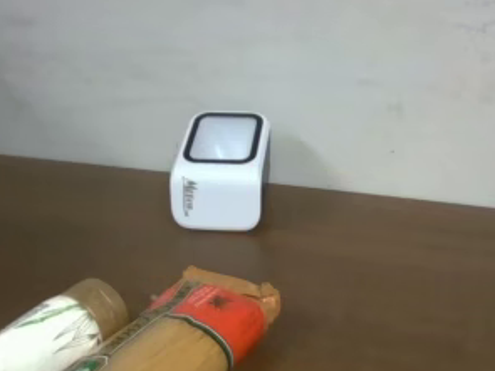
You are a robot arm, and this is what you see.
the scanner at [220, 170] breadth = 9.6 centimeters
